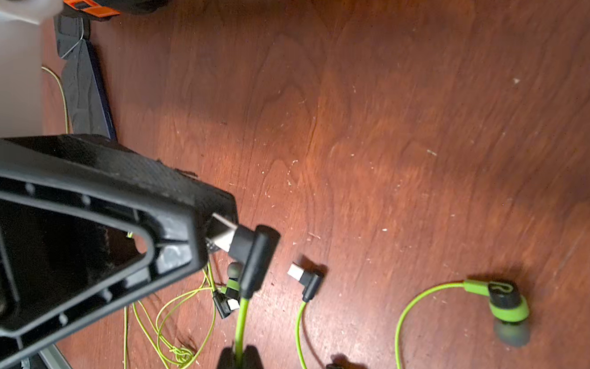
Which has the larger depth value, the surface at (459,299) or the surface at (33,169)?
the surface at (459,299)
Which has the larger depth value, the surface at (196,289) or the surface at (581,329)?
the surface at (196,289)
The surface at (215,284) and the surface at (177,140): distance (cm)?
about 11.6cm
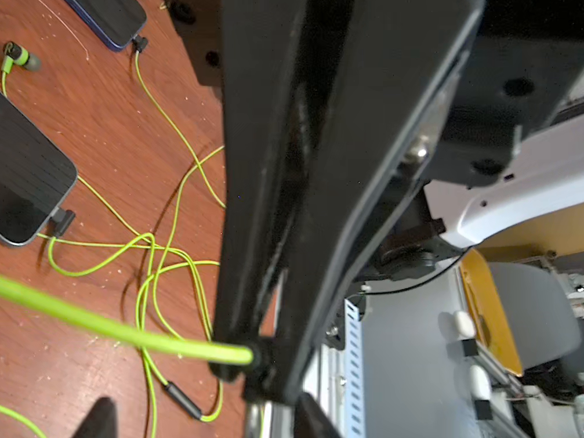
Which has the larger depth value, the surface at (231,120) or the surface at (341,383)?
the surface at (341,383)
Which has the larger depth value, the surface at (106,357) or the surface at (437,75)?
the surface at (106,357)
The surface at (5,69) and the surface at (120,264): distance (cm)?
about 14.7cm
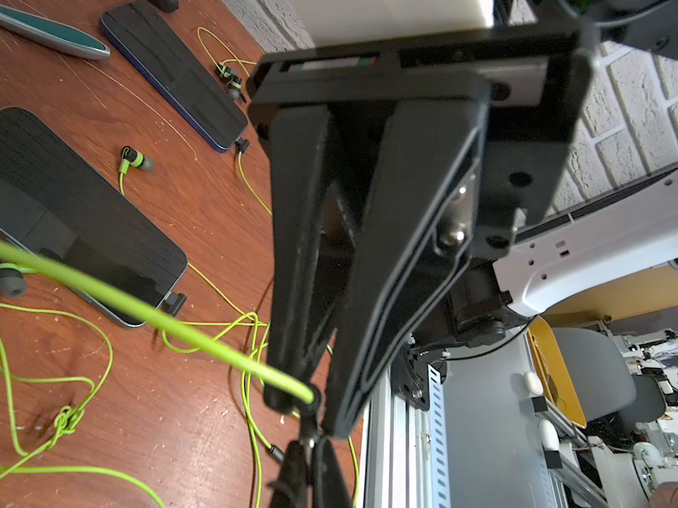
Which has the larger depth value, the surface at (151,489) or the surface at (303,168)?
the surface at (151,489)
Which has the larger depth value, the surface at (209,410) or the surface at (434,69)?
the surface at (209,410)
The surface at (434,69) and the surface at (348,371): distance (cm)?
about 7.4cm
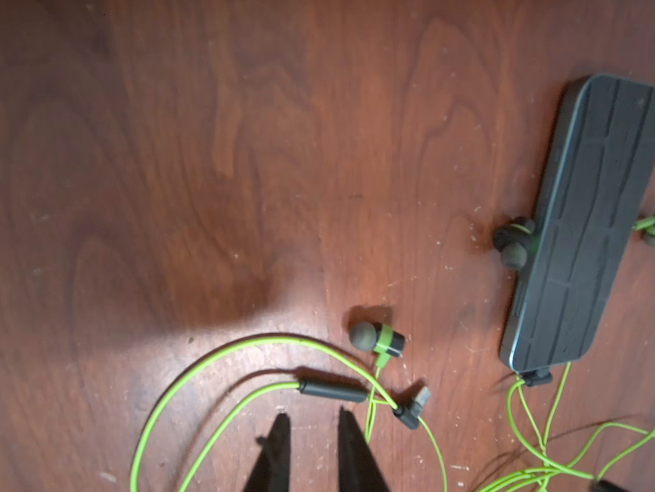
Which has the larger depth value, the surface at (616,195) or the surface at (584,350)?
the surface at (584,350)
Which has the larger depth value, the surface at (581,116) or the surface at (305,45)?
the surface at (581,116)
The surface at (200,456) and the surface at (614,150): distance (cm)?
about 24.2cm
